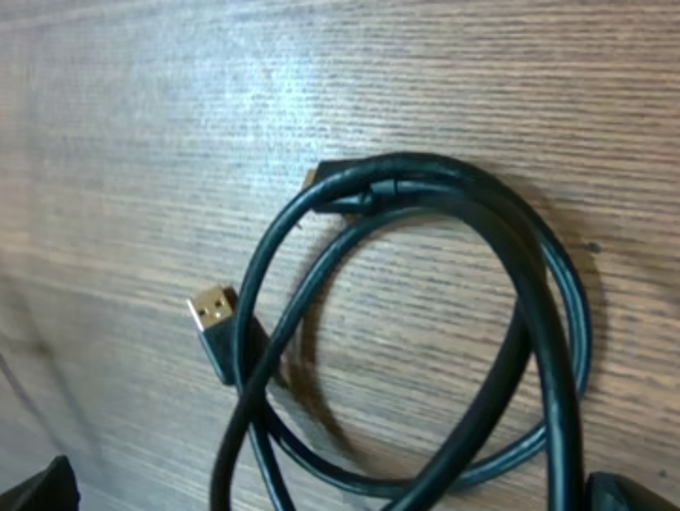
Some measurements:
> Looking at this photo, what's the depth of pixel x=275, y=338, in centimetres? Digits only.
18.9
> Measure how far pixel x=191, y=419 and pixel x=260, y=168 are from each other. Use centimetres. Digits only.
9.3
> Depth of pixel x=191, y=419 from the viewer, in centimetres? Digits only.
21.7
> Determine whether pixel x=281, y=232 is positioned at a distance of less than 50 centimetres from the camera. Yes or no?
yes
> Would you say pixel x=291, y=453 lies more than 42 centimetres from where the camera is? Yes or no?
no
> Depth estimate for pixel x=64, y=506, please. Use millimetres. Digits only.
88
